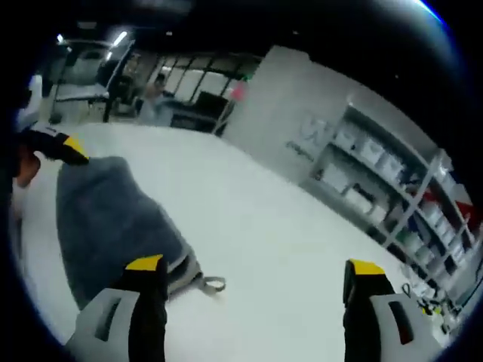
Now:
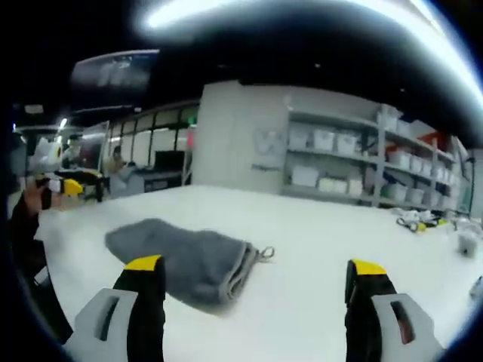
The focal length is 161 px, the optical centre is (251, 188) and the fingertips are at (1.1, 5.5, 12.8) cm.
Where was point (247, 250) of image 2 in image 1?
[185, 260]
